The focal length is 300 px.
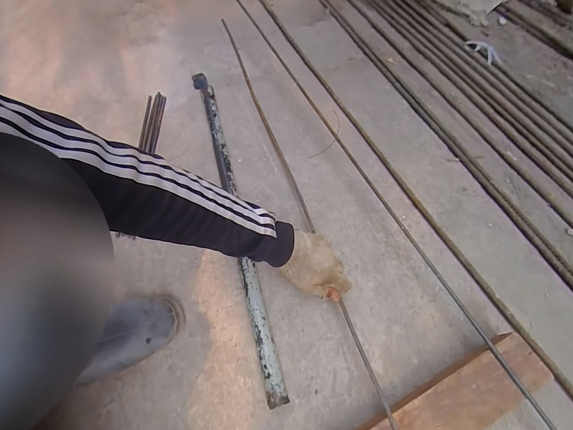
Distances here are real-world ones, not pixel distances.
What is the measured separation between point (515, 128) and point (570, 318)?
1.575 feet

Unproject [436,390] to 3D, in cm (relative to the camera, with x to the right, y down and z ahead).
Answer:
(21.6, 25.2, 43.2)

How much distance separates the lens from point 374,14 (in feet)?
3.80

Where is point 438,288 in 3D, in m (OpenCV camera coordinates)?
(0.284, 0.137, 0.562)

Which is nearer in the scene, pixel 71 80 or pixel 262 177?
pixel 262 177

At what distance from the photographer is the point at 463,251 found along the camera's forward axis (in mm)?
602

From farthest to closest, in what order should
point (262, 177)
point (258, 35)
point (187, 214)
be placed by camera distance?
point (258, 35), point (262, 177), point (187, 214)

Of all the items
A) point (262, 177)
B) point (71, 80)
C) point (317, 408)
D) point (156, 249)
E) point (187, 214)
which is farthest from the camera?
point (71, 80)

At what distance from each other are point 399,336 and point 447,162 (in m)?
0.44

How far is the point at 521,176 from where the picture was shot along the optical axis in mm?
692

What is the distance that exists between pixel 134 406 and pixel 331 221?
0.47 metres

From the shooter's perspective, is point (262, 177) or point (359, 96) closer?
point (262, 177)

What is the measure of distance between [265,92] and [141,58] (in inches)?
17.50

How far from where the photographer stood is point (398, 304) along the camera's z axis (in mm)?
548

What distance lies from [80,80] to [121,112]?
182 mm

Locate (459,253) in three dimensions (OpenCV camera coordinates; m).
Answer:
(0.335, 0.074, 0.583)

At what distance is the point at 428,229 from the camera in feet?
2.07

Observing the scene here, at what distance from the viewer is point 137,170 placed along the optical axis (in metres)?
0.28

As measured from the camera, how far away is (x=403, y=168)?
0.73 m

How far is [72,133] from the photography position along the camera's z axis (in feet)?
0.78

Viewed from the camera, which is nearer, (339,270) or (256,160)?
(339,270)

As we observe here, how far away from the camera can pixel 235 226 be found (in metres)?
0.38

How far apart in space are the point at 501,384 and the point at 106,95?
1.05 m
